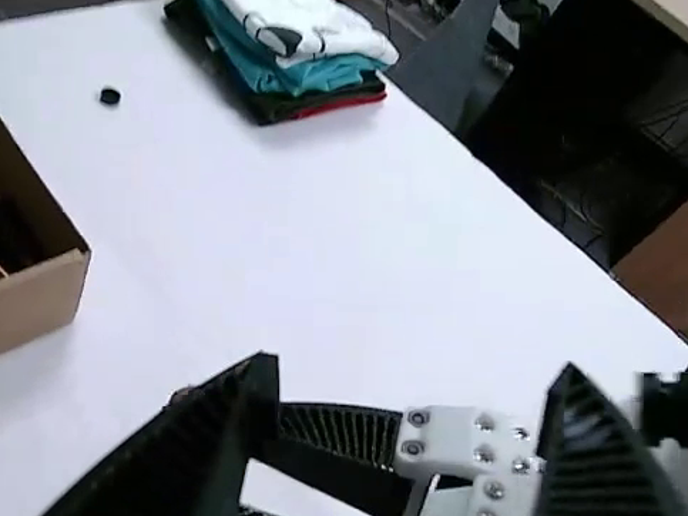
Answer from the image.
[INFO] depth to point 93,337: 390mm.
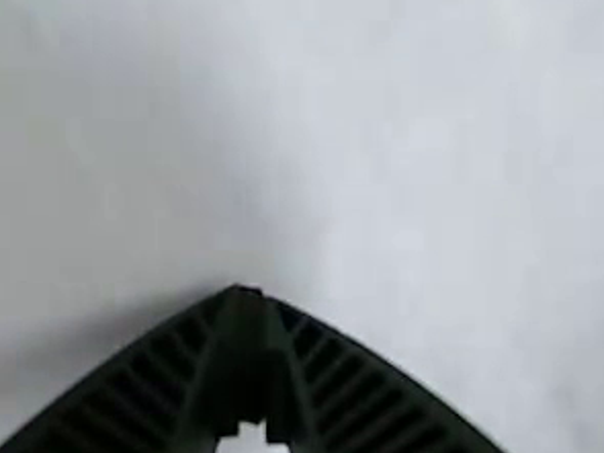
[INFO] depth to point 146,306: 122mm.
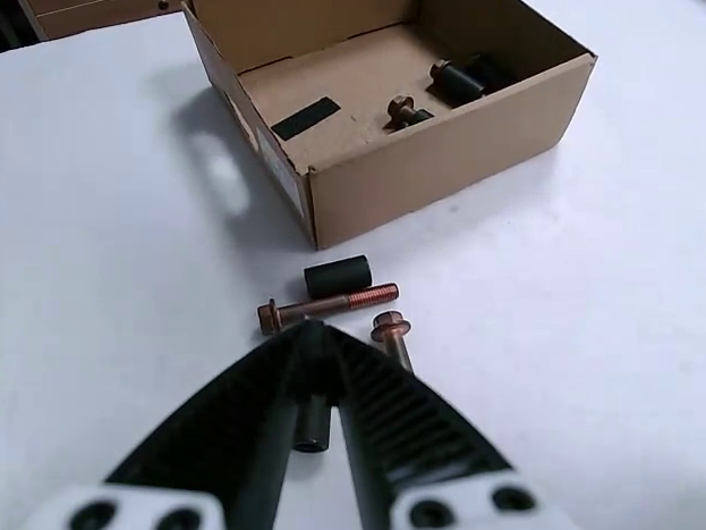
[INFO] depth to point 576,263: 288mm.
